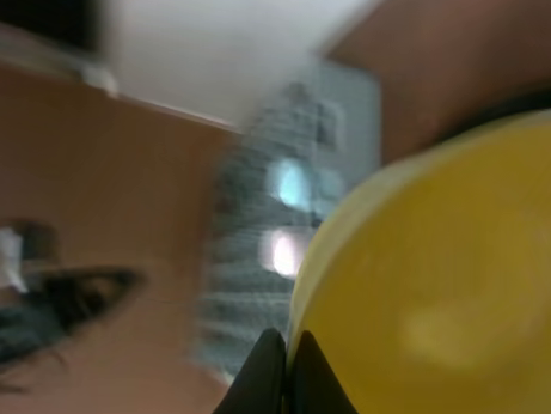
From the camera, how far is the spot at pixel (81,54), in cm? about 81.9 cm
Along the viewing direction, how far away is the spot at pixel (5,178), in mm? about 806 mm
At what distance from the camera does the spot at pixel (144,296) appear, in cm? about 87.3 cm
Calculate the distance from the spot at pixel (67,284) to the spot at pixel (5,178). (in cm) about 58.2 cm
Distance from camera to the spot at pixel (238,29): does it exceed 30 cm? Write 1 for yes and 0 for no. 1
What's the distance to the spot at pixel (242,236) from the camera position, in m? about 0.725 m
